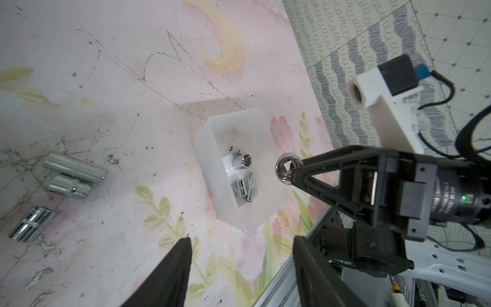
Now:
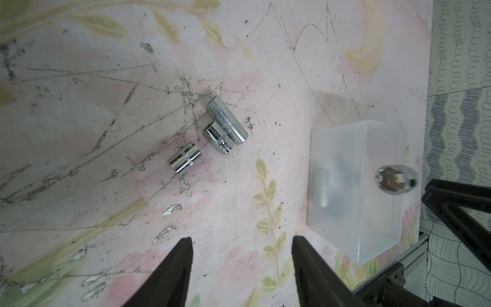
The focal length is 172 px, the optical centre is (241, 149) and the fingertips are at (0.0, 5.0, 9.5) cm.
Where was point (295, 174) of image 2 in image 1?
[187, 182]
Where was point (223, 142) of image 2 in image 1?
[75, 189]
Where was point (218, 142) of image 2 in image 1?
[70, 191]
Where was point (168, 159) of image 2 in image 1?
[8, 233]
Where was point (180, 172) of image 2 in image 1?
[30, 238]
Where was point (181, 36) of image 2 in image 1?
out of view
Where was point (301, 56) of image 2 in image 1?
[155, 82]
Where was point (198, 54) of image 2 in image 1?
[21, 122]
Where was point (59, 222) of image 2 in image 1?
out of view
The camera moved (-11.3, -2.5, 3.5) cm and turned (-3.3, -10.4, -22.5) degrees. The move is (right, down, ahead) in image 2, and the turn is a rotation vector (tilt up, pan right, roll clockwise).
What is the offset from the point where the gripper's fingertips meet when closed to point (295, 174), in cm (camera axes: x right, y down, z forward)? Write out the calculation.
Same point in image 1: (187, 182)
Lens distortion: small
Without the rotation = (187, 182) rotated by (3.3, 10.4, 22.5) degrees = (213, 155)
Parallax in x = 213 - 295 = -82 px
Pixels from centre = 213 - 241 = -28 px
Depth = (focal length × move right - pixels from centre × move ahead) / parallax = (172 × (-11.3) - (-28) × 3.5) / (-82) = (-1943.6 - (-98)) / (-82) = -1845.6 / (-82) = 22.5 cm
Right of the camera ≈ 6.9 cm
Down from the camera ≈ 3.0 cm
Offset = (right, down, depth) - fingertips = (6.9, 3.0, 22.5) - (0.0, 5.0, 9.5) = (6.9, -2.0, 13.0) cm
If I closed now, would that point be between the fingertips? no
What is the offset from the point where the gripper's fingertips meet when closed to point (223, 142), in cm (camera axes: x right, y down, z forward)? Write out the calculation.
Same point in image 1: (75, 189)
Lens distortion: small
Without the rotation = (75, 189) rotated by (3.3, 10.4, 22.5) degrees = (126, 123)
Parallax in x = 126 - 223 = -97 px
Pixels from centre = 126 - 241 = -115 px
Depth = (focal length × move right - pixels from centre × move ahead) / parallax = (172 × (-11.3) - (-115) × 3.5) / (-97) = (-1943.6 - (-402.5)) / (-97) = -1541.1 / (-97) = 15.9 cm
Right of the camera = (x - centre x) × depth / focal length = (223 - 241) × 15.9 / 172 = -1.7 cm
Down from the camera = (y - centre y) × depth / focal length = (142 - 149) × 15.9 / 172 = -0.6 cm
Offset = (right, down, depth) - fingertips = (-1.7, -0.6, 15.9) - (0.0, 5.0, 9.5) = (-1.7, -5.6, 6.4) cm
If I closed now, would that point be between the fingertips? no
